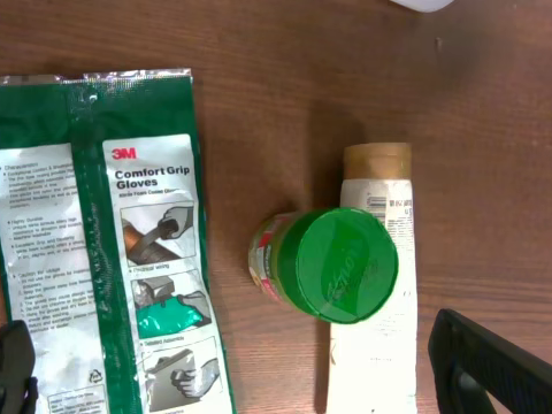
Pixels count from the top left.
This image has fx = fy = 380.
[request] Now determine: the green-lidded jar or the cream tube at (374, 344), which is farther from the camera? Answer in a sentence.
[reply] The cream tube is the farther one.
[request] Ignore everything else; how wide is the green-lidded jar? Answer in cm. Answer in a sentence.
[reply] It measures about 5.9 cm.
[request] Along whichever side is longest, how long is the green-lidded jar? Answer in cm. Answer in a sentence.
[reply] It's about 9.6 cm long.
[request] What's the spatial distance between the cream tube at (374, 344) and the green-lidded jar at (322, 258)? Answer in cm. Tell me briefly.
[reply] Looks like 11.6 cm.
